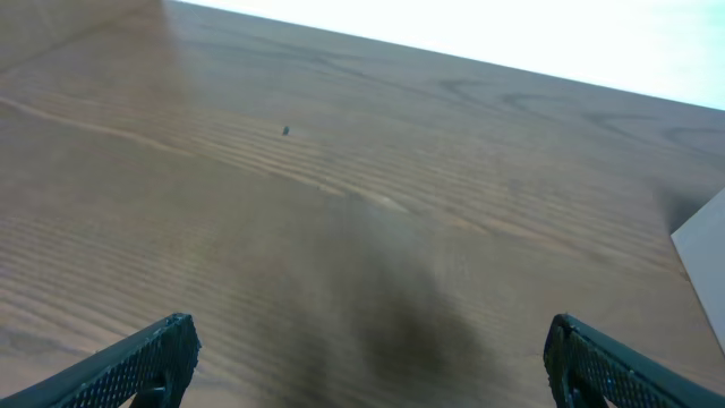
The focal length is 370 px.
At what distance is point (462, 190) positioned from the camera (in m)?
0.366

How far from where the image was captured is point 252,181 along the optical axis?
350 millimetres

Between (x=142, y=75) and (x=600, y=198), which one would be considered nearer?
(x=600, y=198)

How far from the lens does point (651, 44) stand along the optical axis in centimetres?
49.1

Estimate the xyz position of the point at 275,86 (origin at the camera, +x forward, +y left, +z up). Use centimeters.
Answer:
(46.9, 11.4, 15.1)

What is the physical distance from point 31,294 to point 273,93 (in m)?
0.308

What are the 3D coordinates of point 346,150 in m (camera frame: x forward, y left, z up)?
(0.394, 0.021, 0.058)

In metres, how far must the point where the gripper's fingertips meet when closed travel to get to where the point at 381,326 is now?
0.177

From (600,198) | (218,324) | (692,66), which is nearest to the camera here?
(218,324)

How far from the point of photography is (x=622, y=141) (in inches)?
17.67

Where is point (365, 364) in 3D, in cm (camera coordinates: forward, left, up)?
(24.5, 0.0, -10.7)

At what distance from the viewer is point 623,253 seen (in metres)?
0.328

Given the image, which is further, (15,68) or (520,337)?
(15,68)

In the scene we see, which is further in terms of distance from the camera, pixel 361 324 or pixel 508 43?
pixel 508 43

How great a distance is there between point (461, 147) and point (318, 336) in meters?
0.262

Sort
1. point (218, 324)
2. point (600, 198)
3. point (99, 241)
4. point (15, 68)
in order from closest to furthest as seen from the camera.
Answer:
point (218, 324) < point (99, 241) < point (600, 198) < point (15, 68)

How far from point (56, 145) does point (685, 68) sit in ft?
2.539

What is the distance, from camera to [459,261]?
0.307m

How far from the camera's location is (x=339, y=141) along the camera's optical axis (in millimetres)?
403

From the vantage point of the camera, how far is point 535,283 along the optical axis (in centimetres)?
29.9

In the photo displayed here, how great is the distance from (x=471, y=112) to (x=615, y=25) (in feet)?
0.773

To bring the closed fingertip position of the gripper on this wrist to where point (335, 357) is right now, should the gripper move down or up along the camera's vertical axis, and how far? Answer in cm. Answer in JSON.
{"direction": "down", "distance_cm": 6.9}

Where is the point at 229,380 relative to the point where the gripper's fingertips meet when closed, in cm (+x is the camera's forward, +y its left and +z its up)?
(13.6, 8.5, -7.7)

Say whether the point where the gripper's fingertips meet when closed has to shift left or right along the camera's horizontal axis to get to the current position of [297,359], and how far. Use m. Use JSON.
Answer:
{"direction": "left", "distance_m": 0.044}

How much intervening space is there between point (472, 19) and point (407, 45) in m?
0.105

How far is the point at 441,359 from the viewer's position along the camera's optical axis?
0.251 m

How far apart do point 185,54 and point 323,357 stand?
1.511ft
